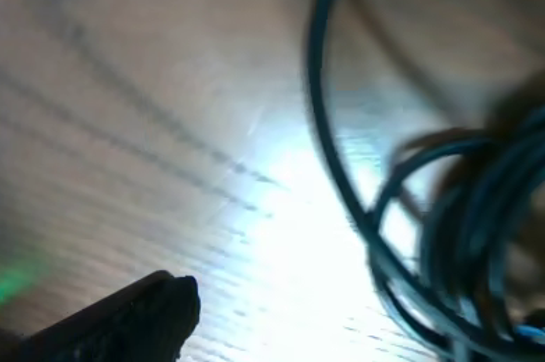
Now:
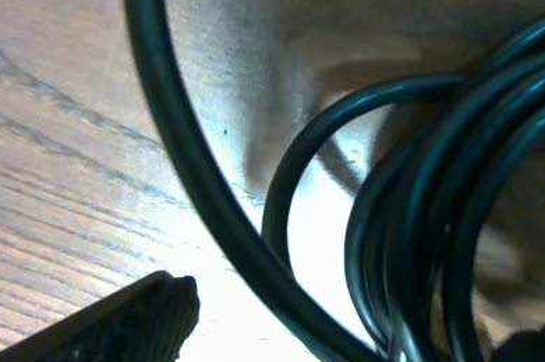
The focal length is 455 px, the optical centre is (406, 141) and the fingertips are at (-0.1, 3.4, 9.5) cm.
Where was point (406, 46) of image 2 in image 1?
[455, 120]
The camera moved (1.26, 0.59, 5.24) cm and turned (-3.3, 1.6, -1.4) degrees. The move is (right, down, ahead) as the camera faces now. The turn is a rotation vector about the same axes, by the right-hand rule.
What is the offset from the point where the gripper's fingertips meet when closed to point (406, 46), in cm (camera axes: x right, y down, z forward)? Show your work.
Match in image 1: (455, 120)
Lens distortion: small
Corrected for the turn = (455, 120) rotated by (3.3, -1.6, 1.4) degrees = (443, 95)
Parallax in y = 95 - 46 = 49 px
Pixels from centre = 95 - 141 = -46 px
Depth = (focal length · move down - pixels from centre · move ahead) / parallax = (455 · 0.59 - (-46) · 5.24) / 49 = (268.45 - (-241.04)) / 49 = 509.49 / 49 = 10.4 cm
Right of the camera = (x - centre x) · depth / focal length = (406 - 406) · 10.4 / 455 = 0.0 cm
Down from the camera = (y - centre y) · depth / focal length = (46 - 141) · 10.4 / 455 = -2.2 cm
From the fingertips = (right, down, depth) - fingertips = (0.0, -2.2, 10.4) - (-0.1, 3.4, 9.5) = (0.1, -5.6, 0.9) cm
If I closed now, would that point be between the fingertips? no
